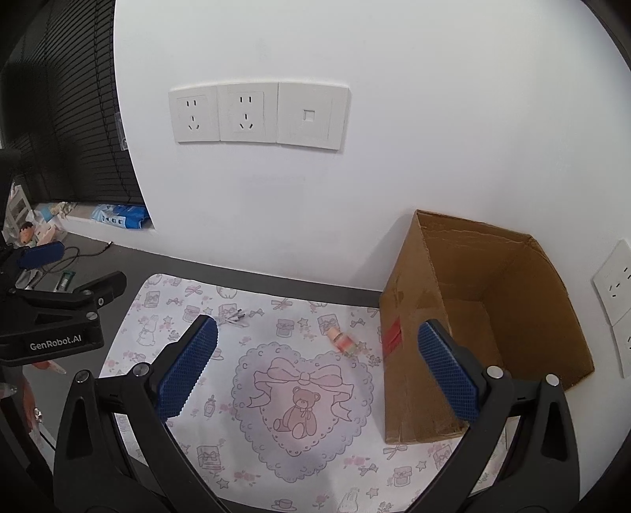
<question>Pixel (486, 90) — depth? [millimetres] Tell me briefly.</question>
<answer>Roughly 219 millimeters from the viewpoint.</answer>
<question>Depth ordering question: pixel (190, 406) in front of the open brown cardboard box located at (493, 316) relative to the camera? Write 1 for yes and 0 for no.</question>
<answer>1</answer>
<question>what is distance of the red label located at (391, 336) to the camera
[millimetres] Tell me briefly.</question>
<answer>Around 372 millimeters.</answer>
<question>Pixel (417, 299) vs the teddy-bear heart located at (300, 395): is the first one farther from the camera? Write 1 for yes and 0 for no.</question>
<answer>0</answer>
